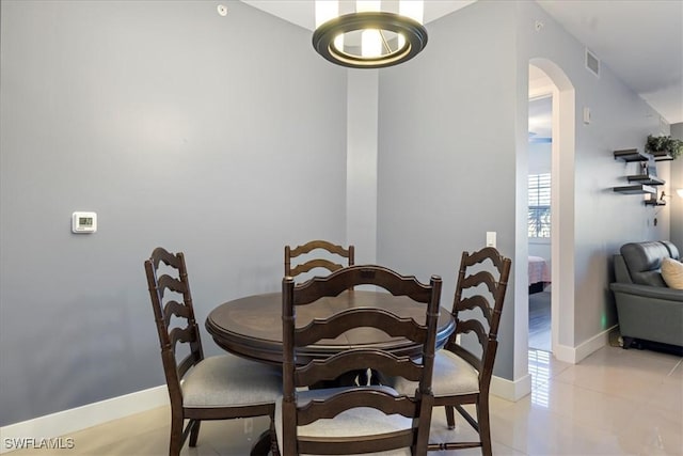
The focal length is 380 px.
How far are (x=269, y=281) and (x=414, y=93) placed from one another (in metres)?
1.89

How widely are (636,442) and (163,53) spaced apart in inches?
135

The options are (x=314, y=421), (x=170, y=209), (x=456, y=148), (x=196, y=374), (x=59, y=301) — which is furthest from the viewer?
(x=456, y=148)

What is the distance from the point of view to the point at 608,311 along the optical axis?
3.75 metres

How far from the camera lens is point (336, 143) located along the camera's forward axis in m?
3.27

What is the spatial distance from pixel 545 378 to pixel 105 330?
9.80 feet

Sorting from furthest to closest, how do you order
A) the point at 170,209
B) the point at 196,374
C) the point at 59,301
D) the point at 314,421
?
the point at 170,209 > the point at 59,301 > the point at 196,374 > the point at 314,421

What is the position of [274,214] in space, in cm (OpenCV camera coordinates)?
(-51, -11, 288)

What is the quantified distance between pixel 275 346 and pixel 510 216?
186cm

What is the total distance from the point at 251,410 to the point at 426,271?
1846 mm

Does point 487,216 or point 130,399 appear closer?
point 130,399

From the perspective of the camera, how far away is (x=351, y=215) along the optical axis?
337 cm

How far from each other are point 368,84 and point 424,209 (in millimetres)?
1253

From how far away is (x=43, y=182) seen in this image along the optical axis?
6.35 ft

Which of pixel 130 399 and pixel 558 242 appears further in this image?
pixel 558 242

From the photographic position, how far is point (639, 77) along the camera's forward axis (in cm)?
395

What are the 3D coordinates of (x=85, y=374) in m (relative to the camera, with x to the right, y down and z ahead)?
(-1.41, 0.81, 2.09)

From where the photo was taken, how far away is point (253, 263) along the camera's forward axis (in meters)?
2.75

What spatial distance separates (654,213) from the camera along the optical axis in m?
5.00

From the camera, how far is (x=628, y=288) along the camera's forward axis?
3482 mm

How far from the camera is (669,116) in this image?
5367mm

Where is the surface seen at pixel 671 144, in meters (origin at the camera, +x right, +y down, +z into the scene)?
(3.89, -0.98, 4.45)

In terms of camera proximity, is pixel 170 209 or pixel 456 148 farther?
pixel 456 148
